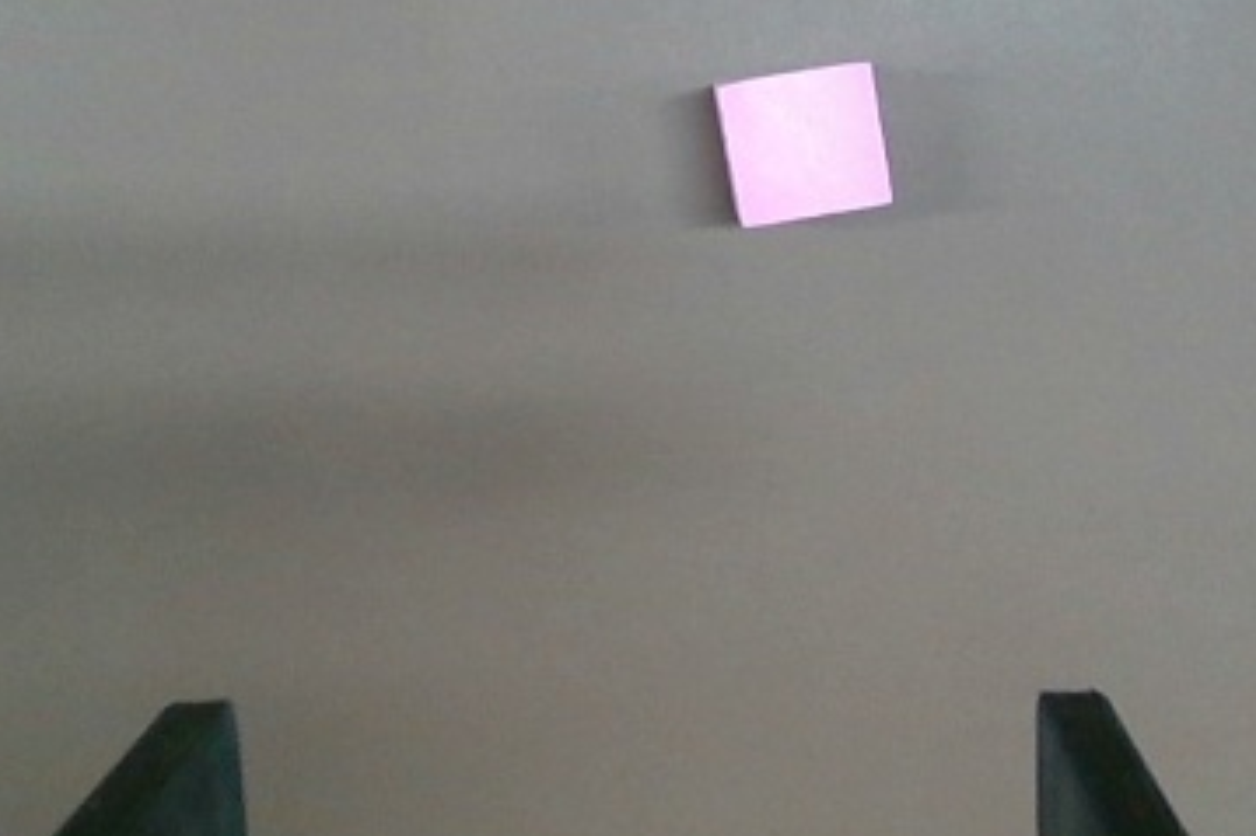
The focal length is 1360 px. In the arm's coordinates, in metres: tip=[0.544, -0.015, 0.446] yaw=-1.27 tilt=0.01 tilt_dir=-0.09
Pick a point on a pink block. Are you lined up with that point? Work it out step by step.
Pink block: at (806, 148)
Spot straight below the gripper: (696, 246)
Error right in the image ≈ 0.046 m
Error up in the image ≈ 0.047 m
Image right, in the arm's axes = (cos(yaw), sin(yaw)) = (cos(-1.27), sin(-1.27)) = (0.296, -0.955)
Image up, in the arm's axes = (-sin(yaw), cos(yaw)) = (0.955, 0.296)
Move = error right × image right + error up × image up = 0.046 × (0.296, -0.955) + 0.047 × (0.955, 0.296) = (0.059, -0.030) m
New position = tip + move = (0.544, -0.015) + (0.059, -0.030) = (0.603, -0.045) m
Distance to move = √(0.059² + (-0.030)²) = 0.066 m
Lined up (within 0.02 m)? 0.066 ≥ 0.02, so no
